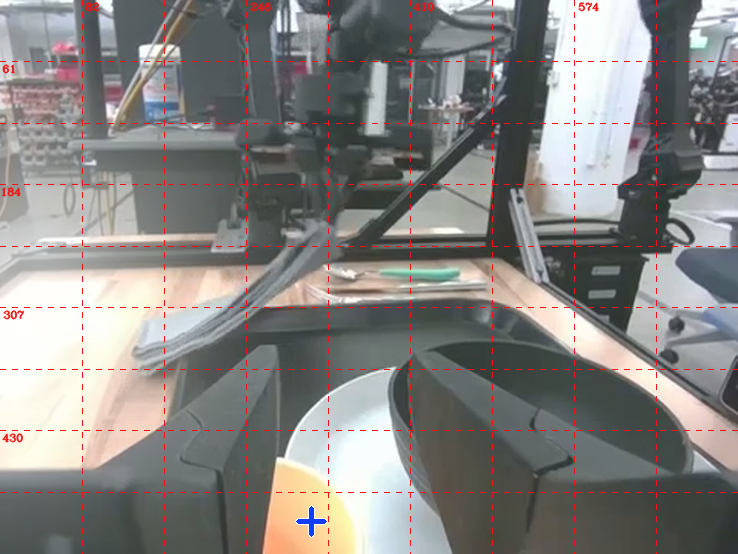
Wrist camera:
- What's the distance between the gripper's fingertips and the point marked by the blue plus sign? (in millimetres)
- 132 mm
